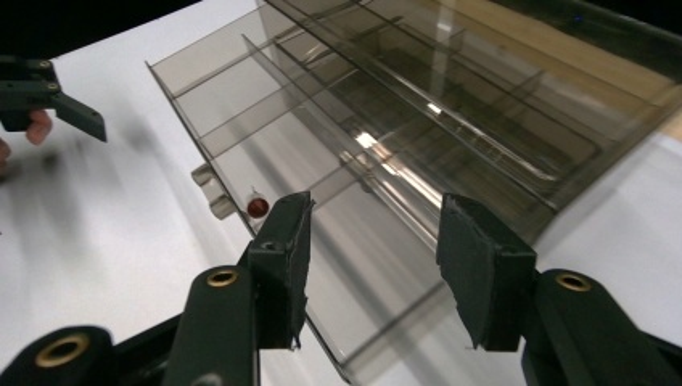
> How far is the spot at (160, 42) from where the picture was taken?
417 mm
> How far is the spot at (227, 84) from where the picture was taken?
326 mm
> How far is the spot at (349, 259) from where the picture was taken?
231 mm
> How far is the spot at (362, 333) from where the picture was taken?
204 mm
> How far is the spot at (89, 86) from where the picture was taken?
384 mm
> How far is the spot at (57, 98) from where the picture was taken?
258 mm
